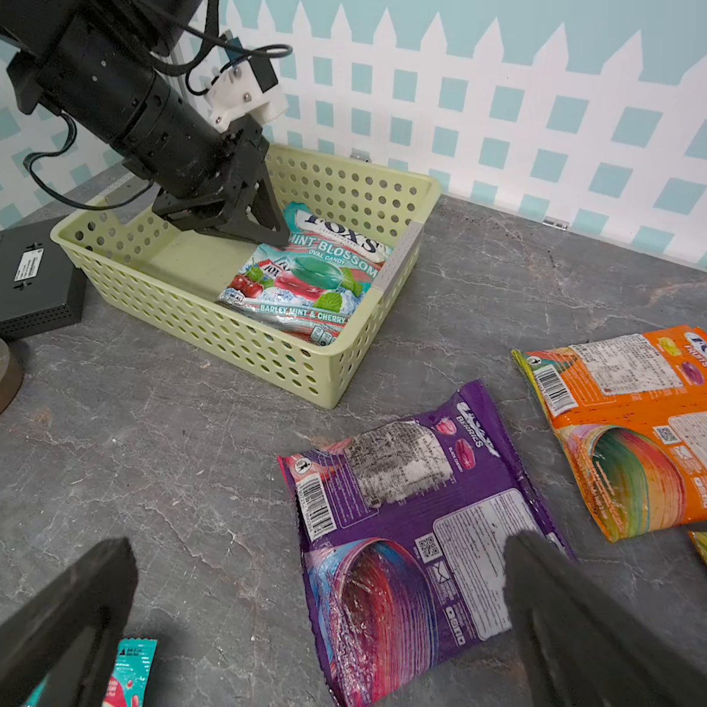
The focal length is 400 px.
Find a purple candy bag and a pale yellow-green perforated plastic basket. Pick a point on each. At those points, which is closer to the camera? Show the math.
Purple candy bag: at (414, 496), depth ~ 24.8 cm
Pale yellow-green perforated plastic basket: at (143, 246), depth ~ 43.2 cm
Comparison: 24.8 < 43.2
Closer: purple candy bag
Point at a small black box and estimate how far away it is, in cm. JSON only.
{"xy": [33, 286], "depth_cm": 40.5}
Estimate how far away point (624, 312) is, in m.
0.359
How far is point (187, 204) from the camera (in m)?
0.311
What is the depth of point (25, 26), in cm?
19.8
